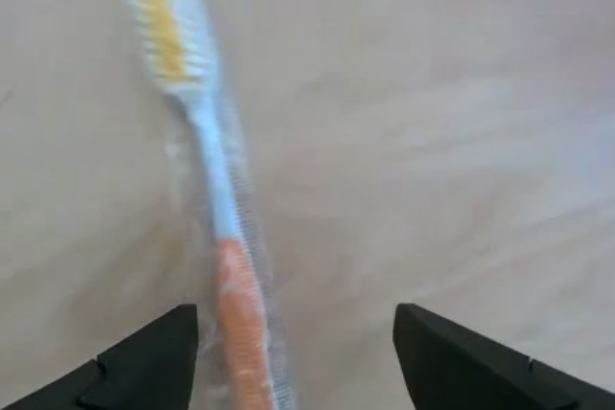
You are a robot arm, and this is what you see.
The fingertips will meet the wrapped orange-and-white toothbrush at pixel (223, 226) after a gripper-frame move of 1.8 cm to the left, 2.1 cm up and 1.0 cm forward.
